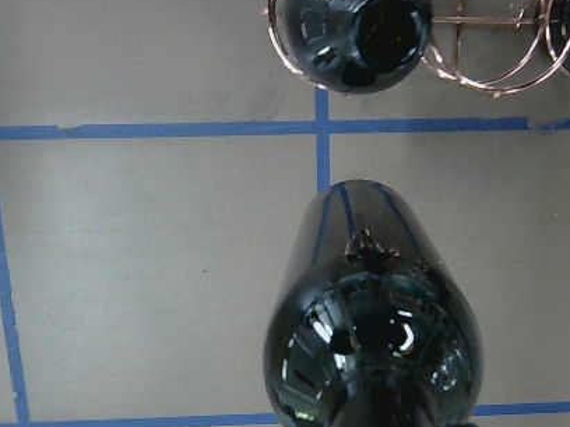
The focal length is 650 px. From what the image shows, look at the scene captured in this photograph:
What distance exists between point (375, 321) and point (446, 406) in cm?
3.2

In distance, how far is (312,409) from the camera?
0.614ft

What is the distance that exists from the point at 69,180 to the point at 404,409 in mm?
391

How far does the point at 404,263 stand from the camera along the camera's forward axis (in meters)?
0.204

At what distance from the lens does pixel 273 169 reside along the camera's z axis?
1.586 feet

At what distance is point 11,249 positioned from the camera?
1.655ft

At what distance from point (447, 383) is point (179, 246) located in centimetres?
34.1

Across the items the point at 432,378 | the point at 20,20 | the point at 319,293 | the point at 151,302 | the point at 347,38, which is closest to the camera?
the point at 432,378

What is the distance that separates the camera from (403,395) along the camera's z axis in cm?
16.0

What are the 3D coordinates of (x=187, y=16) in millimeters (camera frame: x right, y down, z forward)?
(-67, -137, 459)

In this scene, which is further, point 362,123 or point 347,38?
point 362,123

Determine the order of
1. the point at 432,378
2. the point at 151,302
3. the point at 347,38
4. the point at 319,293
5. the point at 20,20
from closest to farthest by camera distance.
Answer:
the point at 432,378, the point at 319,293, the point at 347,38, the point at 20,20, the point at 151,302

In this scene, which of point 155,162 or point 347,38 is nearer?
point 347,38

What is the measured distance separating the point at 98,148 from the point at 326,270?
1.047 ft

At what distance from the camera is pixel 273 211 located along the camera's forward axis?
0.491 m

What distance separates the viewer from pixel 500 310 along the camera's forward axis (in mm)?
506

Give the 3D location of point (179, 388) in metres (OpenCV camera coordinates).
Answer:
(-0.084, 0.141, 0.529)

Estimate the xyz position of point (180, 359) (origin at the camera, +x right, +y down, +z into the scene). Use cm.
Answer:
(-8.2, 11.6, 52.3)

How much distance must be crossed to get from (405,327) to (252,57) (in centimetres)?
31.9

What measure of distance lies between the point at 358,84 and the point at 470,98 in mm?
186

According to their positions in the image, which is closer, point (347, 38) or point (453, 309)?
point (453, 309)

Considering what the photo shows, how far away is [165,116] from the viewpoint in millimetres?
476

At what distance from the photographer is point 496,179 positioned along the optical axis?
1.576ft
